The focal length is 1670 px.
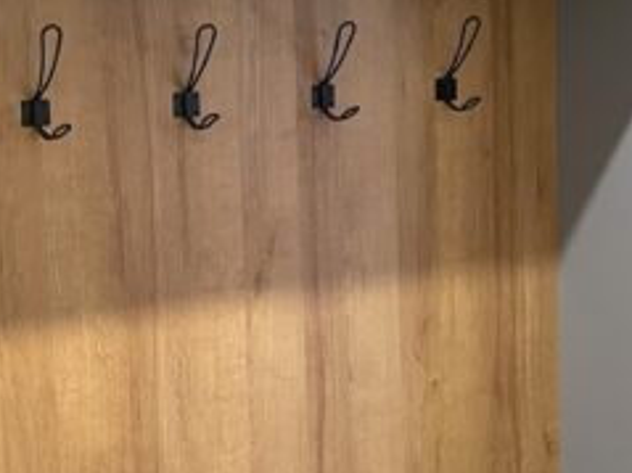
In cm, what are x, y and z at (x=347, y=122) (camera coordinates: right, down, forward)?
(4, -15, 218)

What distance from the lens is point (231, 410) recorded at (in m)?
2.09

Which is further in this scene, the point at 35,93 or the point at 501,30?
the point at 501,30

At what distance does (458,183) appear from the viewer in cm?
231

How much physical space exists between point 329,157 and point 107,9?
14.8 inches

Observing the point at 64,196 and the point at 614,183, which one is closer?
the point at 64,196

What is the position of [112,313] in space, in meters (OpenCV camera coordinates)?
(-0.24, 0.09, 1.97)

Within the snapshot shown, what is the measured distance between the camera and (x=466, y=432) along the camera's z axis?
2353 mm

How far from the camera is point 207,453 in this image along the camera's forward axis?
207 centimetres

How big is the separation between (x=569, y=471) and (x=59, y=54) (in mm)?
1028

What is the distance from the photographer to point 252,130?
2.08 meters

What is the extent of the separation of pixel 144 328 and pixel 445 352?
0.50m

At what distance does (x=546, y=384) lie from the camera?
8.02ft

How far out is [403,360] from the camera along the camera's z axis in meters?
2.27

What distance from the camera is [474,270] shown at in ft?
7.67

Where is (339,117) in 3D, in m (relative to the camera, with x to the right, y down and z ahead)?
(0.03, -0.15, 2.15)

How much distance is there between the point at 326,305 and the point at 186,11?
1.41ft

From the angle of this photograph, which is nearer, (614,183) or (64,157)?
(64,157)

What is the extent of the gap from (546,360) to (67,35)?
91 centimetres

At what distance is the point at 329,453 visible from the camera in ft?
7.21

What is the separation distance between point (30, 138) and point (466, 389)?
2.55ft
